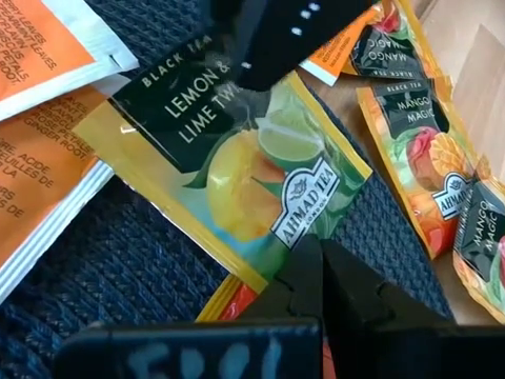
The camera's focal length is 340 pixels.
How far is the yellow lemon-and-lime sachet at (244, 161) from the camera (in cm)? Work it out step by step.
Real size ≈ 6.7 cm
Opposite edges: (150, 67), (318, 235)
Size in pixels = √((318 − 150)² + (235 − 67)²) = 238 px
Depth = focal length × real size ÷ size in pixels = 340 × 6.7 ÷ 238 = 9.6 cm
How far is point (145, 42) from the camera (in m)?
0.10
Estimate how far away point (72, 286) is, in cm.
7.7
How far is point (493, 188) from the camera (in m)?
0.15
